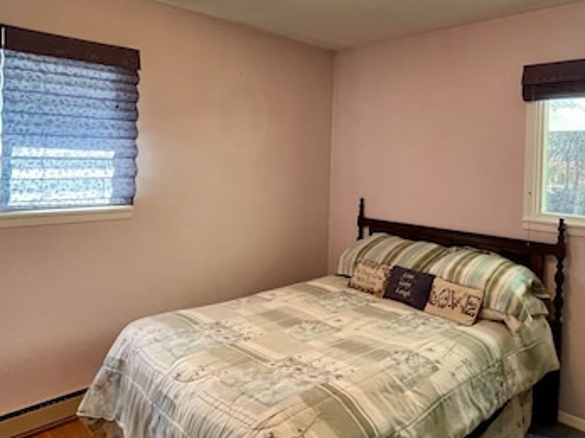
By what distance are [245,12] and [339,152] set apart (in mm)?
1455

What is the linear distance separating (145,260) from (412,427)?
6.29 feet

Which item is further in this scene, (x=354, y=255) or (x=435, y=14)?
(x=354, y=255)

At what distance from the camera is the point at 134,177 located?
2.83m

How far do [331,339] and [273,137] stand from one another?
1799 mm

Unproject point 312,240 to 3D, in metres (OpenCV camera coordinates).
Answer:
(0.19, 0.15, 3.91)

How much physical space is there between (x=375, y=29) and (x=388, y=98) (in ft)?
1.80

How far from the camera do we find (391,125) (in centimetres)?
338

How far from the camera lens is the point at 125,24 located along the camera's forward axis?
2.67m

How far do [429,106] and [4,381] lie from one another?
9.81ft

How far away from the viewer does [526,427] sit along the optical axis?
2489 millimetres

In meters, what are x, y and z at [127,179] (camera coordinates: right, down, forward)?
(-0.98, -0.26, 2.80)

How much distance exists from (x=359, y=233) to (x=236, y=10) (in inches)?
76.5

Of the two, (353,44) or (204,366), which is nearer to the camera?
(204,366)

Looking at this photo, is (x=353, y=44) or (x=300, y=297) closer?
(x=300, y=297)

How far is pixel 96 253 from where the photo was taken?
9.10ft

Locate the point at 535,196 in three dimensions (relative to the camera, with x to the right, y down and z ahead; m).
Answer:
(1.49, -0.15, 2.62)

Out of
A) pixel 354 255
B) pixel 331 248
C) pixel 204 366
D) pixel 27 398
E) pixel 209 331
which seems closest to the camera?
pixel 204 366

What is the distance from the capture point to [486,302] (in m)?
2.41

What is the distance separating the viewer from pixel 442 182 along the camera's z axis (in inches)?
121

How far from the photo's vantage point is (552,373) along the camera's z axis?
2584mm

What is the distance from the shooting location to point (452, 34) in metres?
2.92

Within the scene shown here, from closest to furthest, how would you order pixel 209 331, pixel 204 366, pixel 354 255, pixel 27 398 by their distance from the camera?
1. pixel 204 366
2. pixel 209 331
3. pixel 27 398
4. pixel 354 255
